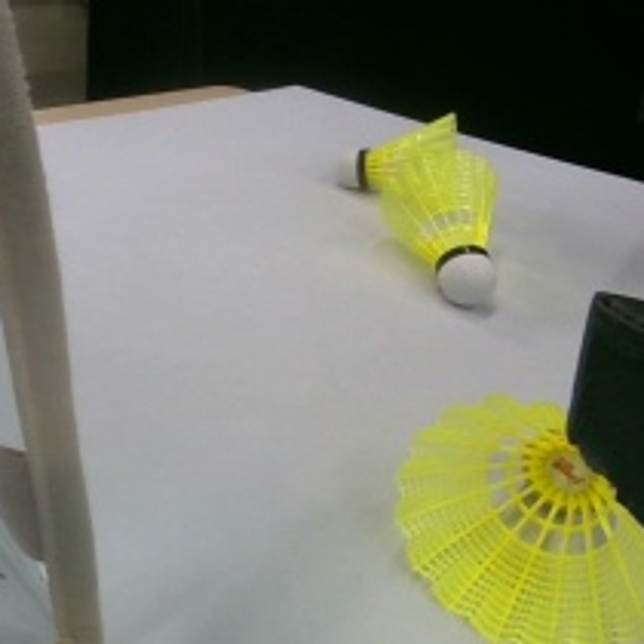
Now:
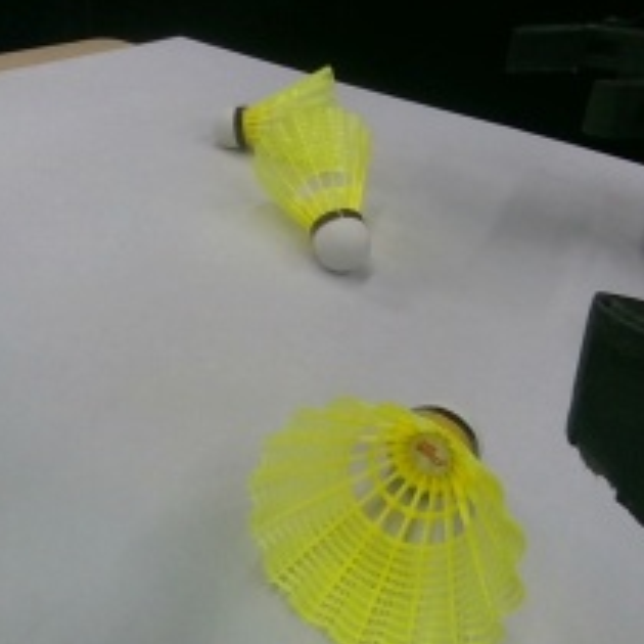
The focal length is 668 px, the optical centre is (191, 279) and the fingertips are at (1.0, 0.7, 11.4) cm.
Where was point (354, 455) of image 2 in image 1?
[494, 461]
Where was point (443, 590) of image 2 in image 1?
[585, 594]
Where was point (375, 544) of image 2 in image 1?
[513, 549]
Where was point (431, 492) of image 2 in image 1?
[568, 508]
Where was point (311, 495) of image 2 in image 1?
[453, 493]
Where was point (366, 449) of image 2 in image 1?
[504, 459]
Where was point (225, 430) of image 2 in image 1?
[361, 438]
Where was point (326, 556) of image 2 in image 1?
[466, 554]
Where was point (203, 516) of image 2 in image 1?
[345, 509]
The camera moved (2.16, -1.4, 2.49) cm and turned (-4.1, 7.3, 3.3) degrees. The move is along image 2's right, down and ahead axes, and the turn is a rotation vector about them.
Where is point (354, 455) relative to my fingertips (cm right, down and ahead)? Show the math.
Same point in image 1: (494, 461)
Lens distortion: small
With the camera's turn undone = (494, 461) rotated by (4.1, -7.3, -3.3) degrees = (401, 389)
Shift in y = 389 − 455 = -66 px
Pixels from centre = 389 − 279 = 110 px
Depth = (focal length × move down − pixels from centre × move ahead) ÷ shift = (668 × (-1.4) − 110 × 2.49) ÷ (-66) = (-935.2 − 273.9) ÷ (-66) = -1209.1 ÷ (-66) = 18.3 cm
Right of the camera = (x − centre x) × depth ÷ focal length = (354 − 191) × 18.3 ÷ 668 = 4.5 cm
Down from the camera = (y − centre y) × depth ÷ focal length = (455 − 279) × 18.3 ÷ 668 = 4.8 cm
From the fingertips = (right, down, depth) − fingertips = (4.5, 4.8, 18.3) − (1.0, 0.7, 11.4) = (3.5, 4.1, 6.9) cm
Would closing now pinch that exact spot? no
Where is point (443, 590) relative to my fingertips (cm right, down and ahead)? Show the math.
Same point in image 1: (585, 594)
Lens distortion: small
With the camera's turn undone = (585, 594) rotated by (4.1, -7.3, -3.3) degrees = (483, 501)
Shift in y = 501 − 590 = -89 px
Pixels from centre = 501 − 279 = 222 px
Depth = (focal length × move down − pixels from centre × move ahead) ÷ shift = (668 × (-1.4) − 222 × 2.49) ÷ (-89) = (-935.2 − 552.78) ÷ (-89) = -1487.98 ÷ (-89) = 16.7 cm
Right of the camera ≈ 6.4 cm
Down from the camera ≈ 7.9 cm
From the fingertips = (right, down, depth) − fingertips = (6.4, 7.9, 16.7) − (1.0, 0.7, 11.4) = (5.4, 7.2, 5.3) cm
Would closing now pinch that exact spot? no
